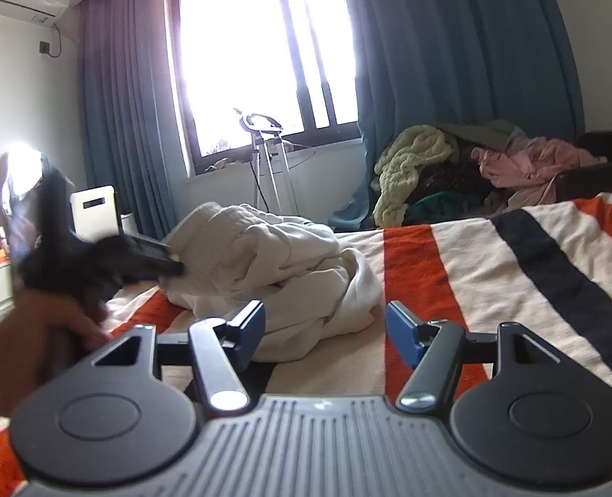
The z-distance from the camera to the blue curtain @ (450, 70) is 1.4 metres.
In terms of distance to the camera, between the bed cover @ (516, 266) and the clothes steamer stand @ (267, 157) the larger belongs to the clothes steamer stand.
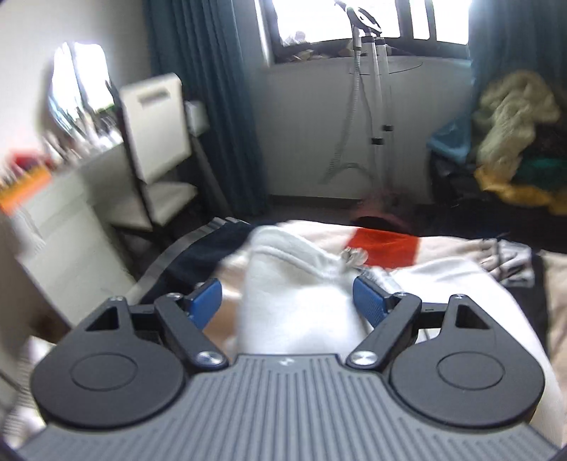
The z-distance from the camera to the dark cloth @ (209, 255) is 0.3 metres.
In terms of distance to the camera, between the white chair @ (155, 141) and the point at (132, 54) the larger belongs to the point at (132, 54).
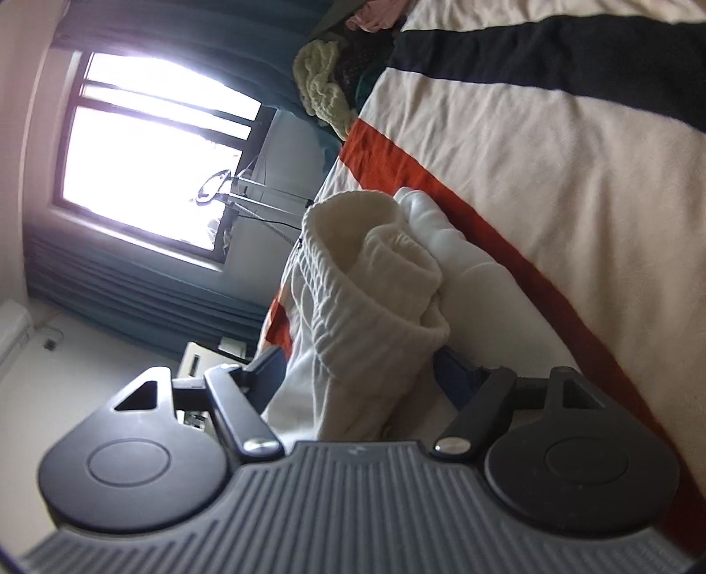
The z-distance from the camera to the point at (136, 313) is 1.8 metres.
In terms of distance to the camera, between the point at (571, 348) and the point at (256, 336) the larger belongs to the point at (256, 336).
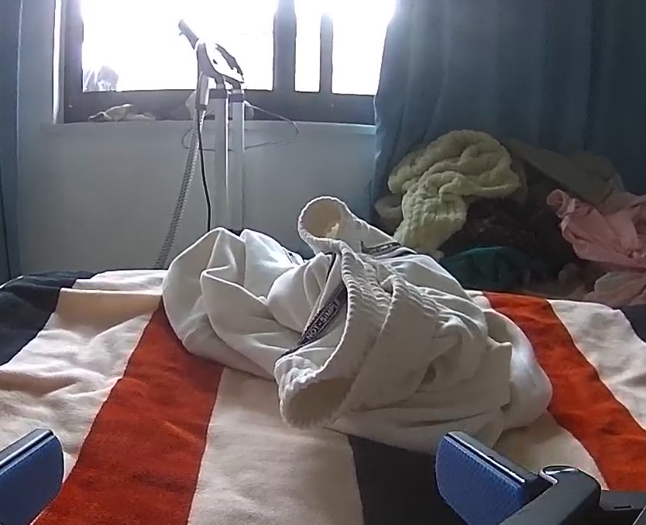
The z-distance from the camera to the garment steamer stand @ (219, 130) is 1.7 metres.
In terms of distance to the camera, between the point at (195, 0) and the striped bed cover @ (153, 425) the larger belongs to the point at (195, 0).
